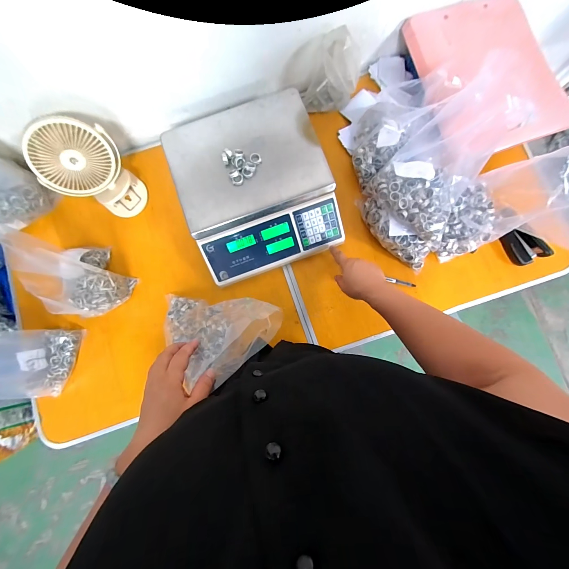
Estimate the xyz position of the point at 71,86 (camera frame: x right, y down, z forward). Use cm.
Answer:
(-40.2, -37.4, 48.9)

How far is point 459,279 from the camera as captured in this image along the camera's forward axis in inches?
22.46

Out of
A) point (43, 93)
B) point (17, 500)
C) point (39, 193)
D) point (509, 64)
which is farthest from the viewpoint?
point (17, 500)

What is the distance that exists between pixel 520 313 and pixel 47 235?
69.44 inches

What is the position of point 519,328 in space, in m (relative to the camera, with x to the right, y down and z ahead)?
(1.090, 0.202, 1.206)

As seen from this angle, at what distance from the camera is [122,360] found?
564 millimetres

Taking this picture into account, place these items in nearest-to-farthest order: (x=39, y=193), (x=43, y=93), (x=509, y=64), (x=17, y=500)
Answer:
(x=509, y=64) < (x=43, y=93) < (x=39, y=193) < (x=17, y=500)

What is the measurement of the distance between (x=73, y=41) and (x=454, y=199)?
745mm

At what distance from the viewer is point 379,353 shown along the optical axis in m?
0.546

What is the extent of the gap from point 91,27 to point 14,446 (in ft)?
4.824

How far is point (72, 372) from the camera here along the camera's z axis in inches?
21.69

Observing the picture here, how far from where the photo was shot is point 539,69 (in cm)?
48.2

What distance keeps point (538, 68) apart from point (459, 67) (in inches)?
5.83

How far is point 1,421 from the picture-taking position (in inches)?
39.74

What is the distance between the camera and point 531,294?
1203 millimetres

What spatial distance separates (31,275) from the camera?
426 mm

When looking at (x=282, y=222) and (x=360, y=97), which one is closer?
(x=282, y=222)

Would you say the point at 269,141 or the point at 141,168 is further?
the point at 141,168

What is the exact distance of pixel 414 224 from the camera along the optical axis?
0.484 m

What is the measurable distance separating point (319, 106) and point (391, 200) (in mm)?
299

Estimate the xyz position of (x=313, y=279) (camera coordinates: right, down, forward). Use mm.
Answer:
(64, -11, 572)

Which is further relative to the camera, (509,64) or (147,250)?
(147,250)

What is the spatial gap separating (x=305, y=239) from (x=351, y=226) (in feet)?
0.418
